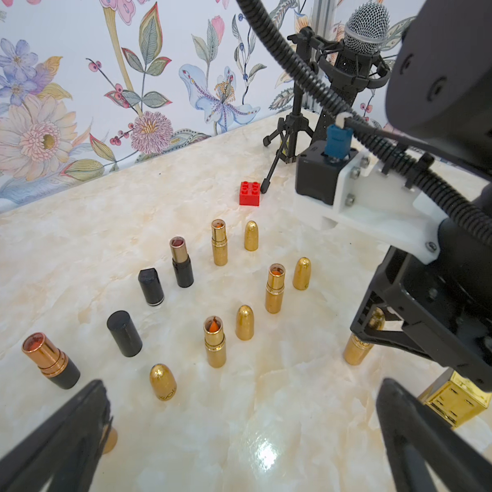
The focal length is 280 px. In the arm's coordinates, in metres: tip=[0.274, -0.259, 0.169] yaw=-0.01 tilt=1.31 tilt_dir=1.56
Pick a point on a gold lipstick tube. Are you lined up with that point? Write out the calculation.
Gold lipstick tube: pixel (218, 224)
Spot straight below the gripper: (242, 488)
Gap right in the image: about -0.028 m
Gap up in the image: about 0.219 m
Image right, in the arm's axes = (cos(yaw), sin(yaw)) = (cos(-0.01), sin(-0.01)) = (1.000, -0.010)
Image up, in the arm's axes = (-sin(yaw), cos(yaw)) = (0.010, 1.000)
Move = gap right * image right + gap up * image up = -0.028 * (1.000, -0.010) + 0.219 * (0.010, 1.000) = (-0.026, 0.219) m
Target = tip + move = (0.274, -0.259) + (-0.026, 0.219) = (0.248, -0.040) m
Distance to move = sqrt((-0.026)^2 + 0.219^2) = 0.221 m
Lined up (within 0.02 m)? 0.221 >= 0.02, so no
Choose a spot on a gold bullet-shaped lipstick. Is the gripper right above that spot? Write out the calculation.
Gold bullet-shaped lipstick: pixel (212, 325)
Spot straight below the gripper: (242, 488)
Gap right in the image: about -0.025 m
Gap up in the image: about 0.094 m
Image right, in the arm's axes = (cos(yaw), sin(yaw)) = (cos(-0.01), sin(-0.01)) = (1.000, -0.010)
Image up, in the arm's axes = (-sin(yaw), cos(yaw)) = (0.010, 1.000)
Move = gap right * image right + gap up * image up = -0.025 * (1.000, -0.010) + 0.094 * (0.010, 1.000) = (-0.024, 0.094) m
Target = tip + move = (0.274, -0.259) + (-0.024, 0.094) = (0.250, -0.165) m
Distance to move = sqrt((-0.024)^2 + 0.094^2) = 0.097 m
Lined up (within 0.02 m)? 0.097 >= 0.02, so no
